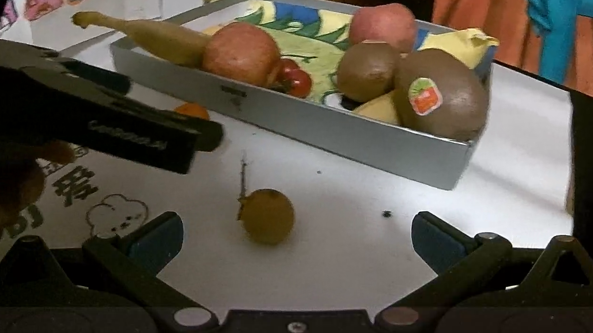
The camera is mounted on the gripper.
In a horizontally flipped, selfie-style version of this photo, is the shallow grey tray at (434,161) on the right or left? left
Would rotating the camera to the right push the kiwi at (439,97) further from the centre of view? no
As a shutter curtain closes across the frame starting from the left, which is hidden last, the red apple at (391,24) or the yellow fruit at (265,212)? the red apple
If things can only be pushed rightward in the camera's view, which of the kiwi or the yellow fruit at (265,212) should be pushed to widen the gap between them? the kiwi
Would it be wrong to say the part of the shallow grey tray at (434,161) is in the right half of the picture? no
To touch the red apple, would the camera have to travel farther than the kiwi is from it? yes
